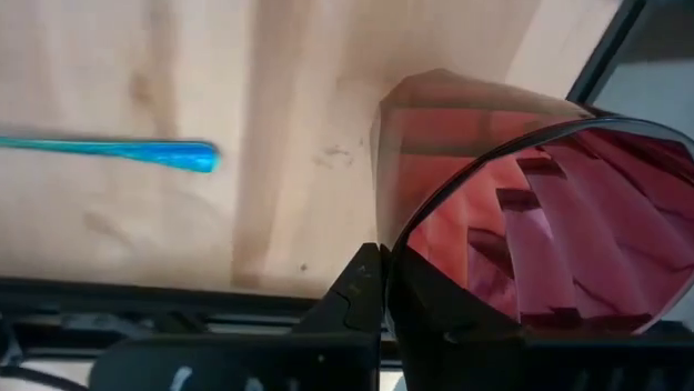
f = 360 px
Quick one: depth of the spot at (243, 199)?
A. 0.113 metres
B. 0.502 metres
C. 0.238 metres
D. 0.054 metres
C. 0.238 metres
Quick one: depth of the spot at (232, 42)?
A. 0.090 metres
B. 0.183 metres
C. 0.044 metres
B. 0.183 metres
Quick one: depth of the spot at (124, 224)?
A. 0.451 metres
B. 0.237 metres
B. 0.237 metres
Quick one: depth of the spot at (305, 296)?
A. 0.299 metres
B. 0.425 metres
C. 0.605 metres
A. 0.299 metres
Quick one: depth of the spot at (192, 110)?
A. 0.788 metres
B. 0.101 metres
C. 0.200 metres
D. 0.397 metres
C. 0.200 metres
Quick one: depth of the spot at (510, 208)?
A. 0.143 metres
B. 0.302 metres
A. 0.143 metres
